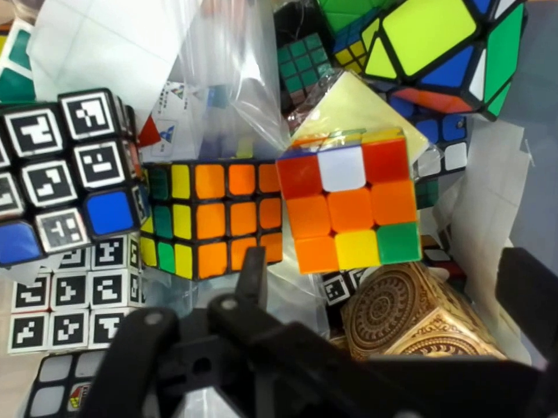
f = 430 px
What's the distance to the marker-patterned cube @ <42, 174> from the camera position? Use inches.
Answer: 6.2
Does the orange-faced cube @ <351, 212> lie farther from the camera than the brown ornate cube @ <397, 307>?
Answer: No
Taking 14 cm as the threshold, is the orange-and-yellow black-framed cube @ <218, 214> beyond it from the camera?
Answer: Yes
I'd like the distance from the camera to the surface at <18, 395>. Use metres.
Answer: 0.398
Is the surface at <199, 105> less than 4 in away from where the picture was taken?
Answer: No
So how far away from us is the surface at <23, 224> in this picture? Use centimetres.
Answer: 16.1
